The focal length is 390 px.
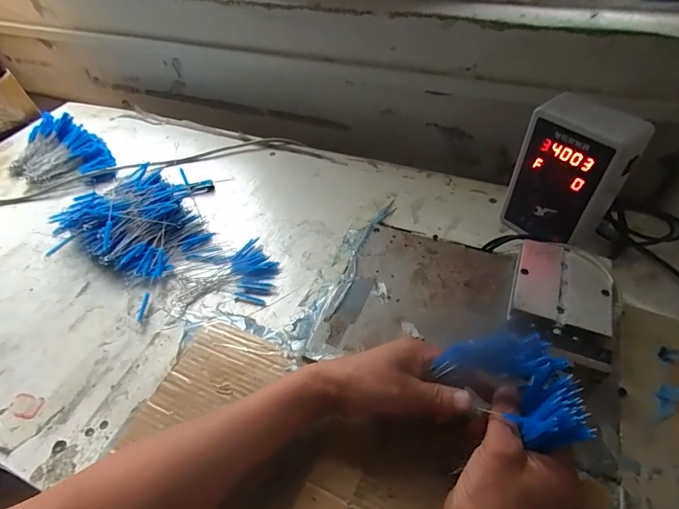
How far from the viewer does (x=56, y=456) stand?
395 mm

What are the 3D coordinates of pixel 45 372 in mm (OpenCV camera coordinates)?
(-344, 139, 458)

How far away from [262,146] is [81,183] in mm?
321

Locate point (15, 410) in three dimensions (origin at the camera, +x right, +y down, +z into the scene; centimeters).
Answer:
(-35.6, 17.1, 43.0)

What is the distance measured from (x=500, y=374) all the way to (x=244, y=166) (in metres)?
0.55

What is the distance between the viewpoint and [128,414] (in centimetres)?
41.9

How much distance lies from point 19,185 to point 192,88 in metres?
0.40

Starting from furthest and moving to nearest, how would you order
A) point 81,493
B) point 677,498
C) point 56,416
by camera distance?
1. point 56,416
2. point 677,498
3. point 81,493

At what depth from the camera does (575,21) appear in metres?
0.55

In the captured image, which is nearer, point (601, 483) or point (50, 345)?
point (601, 483)

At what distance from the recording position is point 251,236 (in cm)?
58.3

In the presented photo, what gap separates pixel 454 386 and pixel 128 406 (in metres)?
0.34

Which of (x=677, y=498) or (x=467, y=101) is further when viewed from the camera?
(x=467, y=101)

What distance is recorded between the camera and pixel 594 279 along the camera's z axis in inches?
17.31

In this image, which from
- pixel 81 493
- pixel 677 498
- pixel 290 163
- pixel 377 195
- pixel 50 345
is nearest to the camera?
pixel 81 493

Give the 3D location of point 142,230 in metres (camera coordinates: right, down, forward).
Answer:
(-0.279, -0.034, 0.555)

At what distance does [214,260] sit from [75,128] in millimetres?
445

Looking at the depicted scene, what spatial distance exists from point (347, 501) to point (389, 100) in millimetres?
628

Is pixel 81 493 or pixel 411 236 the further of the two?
pixel 411 236

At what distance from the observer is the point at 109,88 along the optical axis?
39.41 inches

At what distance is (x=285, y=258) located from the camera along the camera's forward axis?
1.813 feet

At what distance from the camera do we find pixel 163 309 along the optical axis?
506 millimetres

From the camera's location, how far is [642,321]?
44.9cm
